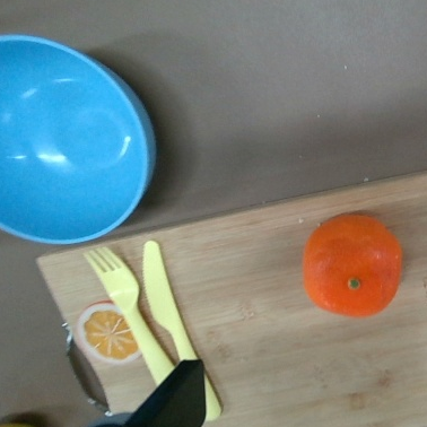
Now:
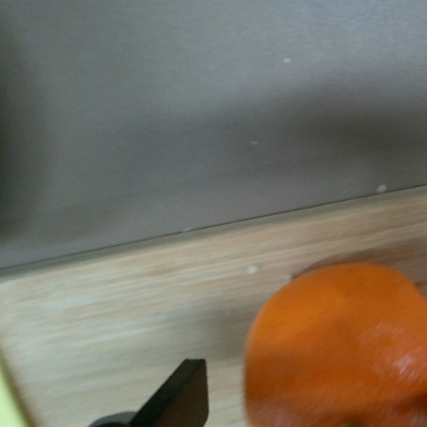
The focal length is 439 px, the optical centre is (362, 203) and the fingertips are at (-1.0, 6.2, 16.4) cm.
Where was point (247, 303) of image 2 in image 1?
[297, 239]
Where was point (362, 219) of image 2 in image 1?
[355, 194]
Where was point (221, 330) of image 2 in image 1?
[284, 254]
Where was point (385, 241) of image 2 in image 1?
[368, 205]
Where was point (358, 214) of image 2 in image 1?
[354, 192]
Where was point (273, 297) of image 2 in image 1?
[313, 231]
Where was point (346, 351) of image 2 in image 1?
[351, 248]
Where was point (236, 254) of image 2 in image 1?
[292, 213]
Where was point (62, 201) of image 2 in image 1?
[199, 187]
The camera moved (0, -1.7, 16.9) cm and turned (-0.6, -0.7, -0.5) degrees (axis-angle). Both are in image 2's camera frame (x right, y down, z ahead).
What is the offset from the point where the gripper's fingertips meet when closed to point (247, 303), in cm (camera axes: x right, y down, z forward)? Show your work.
Same point in image 1: (297, 239)
Lens distortion: small
Without the rotation = (297, 239) rotated by (0.6, 0.7, 0.5) degrees = (302, 234)
Parallax in y = 234 - 303 = -69 px
Pixels from centre = 234 - 203 = 31 px
Depth = (focal length * move down - pixels from centre * move ahead) / parallax = (439 * (-1.7) - 31 * 16.9) / (-69) = (-746.3 - 523.9) / (-69) = -1270.2 / (-69) = 18.4 cm
Right of the camera = (x - centre x) * depth / focal length = (247 - 362) * 18.4 / 439 = -4.8 cm
Down from the camera = (y - centre y) * depth / focal length = (303 - 203) * 18.4 / 439 = 4.2 cm
Offset = (right, down, depth) - fingertips = (-4.8, 4.2, 18.4) - (-1.0, 6.2, 16.4) = (-3.8, -2.0, 2.0) cm
Is that point where the fingertips would close? no
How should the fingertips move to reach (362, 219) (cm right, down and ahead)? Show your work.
Same point in image 1: (355, 194)
Lens distortion: small
Without the rotation = (355, 194) rotated by (0.6, 0.7, 0.5) degrees = (360, 189)
Parallax in y = 189 - 219 = -30 px
Pixels from centre = 189 - 203 = -14 px
Depth = (focal length * move down - pixels from centre * move ahead) / parallax = (439 * (-1.7) - (-14) * 16.9) / (-30) = (-746.3 - (-236.6)) / (-30) = -509.7 / (-30) = 17.0 cm
Right of the camera = (x - centre x) * depth / focal length = (362 - 362) * 17.0 / 439 = 0.0 cm
Down from the camera = (y - centre y) * depth / focal length = (219 - 203) * 17.0 / 439 = 0.6 cm
Offset = (right, down, depth) - fingertips = (0.0, 0.6, 17.0) - (-1.0, 6.2, 16.4) = (1.0, -5.6, 0.6) cm
Is that point where the fingertips would close? no
